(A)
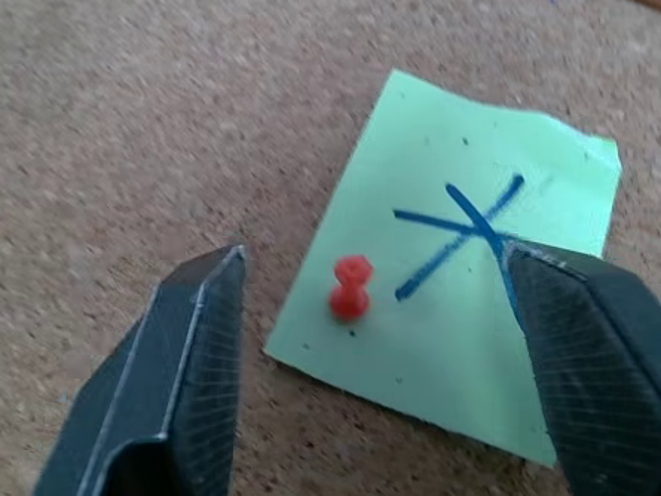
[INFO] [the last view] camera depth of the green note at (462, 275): 113 mm.
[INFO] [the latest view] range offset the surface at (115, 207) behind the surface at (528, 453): 26 mm.
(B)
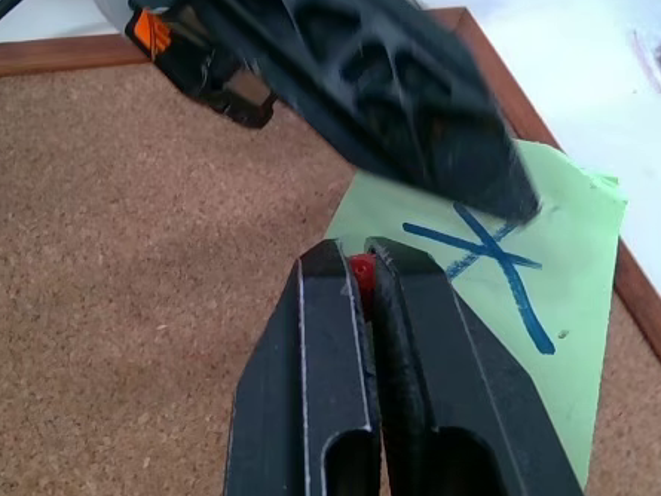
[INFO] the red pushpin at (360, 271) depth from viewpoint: 87 mm.
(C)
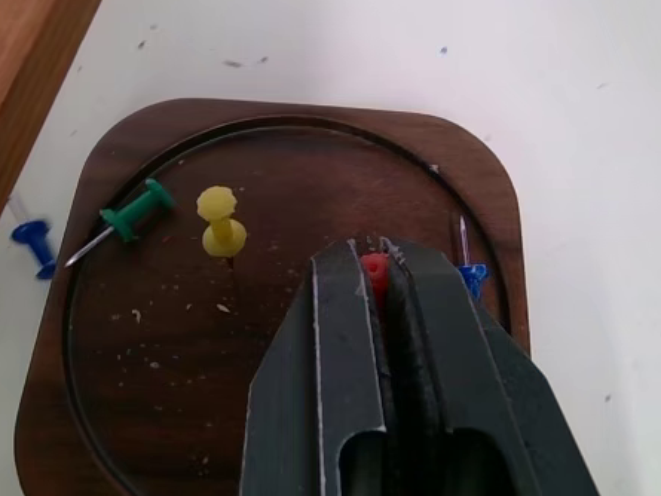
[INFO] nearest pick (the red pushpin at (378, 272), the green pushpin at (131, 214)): The red pushpin.
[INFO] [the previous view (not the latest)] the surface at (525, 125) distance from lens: 299 mm.
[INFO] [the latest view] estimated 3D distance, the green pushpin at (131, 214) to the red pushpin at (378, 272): 57 mm.
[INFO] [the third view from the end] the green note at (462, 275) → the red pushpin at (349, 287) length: 23 mm.
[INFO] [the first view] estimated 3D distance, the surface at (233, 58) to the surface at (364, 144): 42 mm.
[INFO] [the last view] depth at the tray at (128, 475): 102 mm.
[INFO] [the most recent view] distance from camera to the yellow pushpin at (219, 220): 91 mm.
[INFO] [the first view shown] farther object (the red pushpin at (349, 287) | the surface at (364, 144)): The surface at (364, 144).
